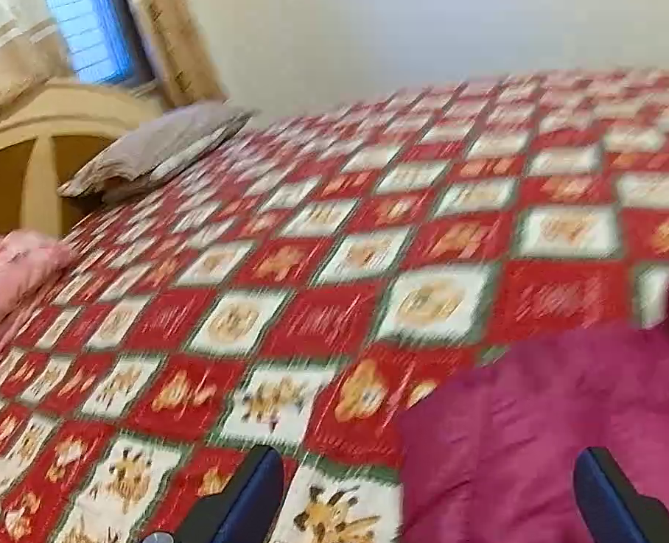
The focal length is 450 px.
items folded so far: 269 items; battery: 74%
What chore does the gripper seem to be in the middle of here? Handling fabric on a bed
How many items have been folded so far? 269 items
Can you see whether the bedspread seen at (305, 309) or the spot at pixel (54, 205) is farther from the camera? The spot at pixel (54, 205)
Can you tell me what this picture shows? A gripper reaches over a bed with a red and white checked cover printed with cartoon animals, with a magenta cloth in front and pillows near a wooden headboard.
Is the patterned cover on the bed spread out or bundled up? It is spread out across the bed.
